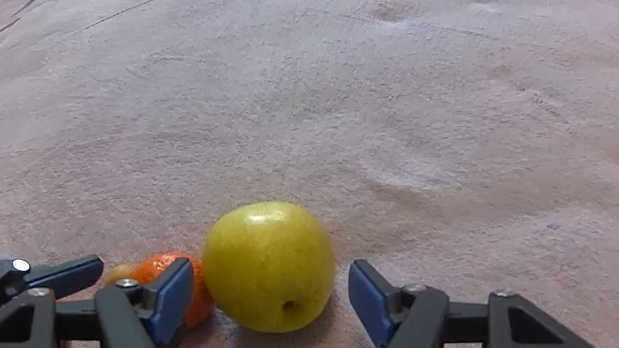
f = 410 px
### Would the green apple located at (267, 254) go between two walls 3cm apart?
no

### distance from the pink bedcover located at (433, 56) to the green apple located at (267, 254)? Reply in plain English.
It comes to 23.0cm.

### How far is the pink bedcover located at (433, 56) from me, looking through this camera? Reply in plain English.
30.8cm, roughly.

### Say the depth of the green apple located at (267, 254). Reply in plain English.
I'd estimate 17.4cm.

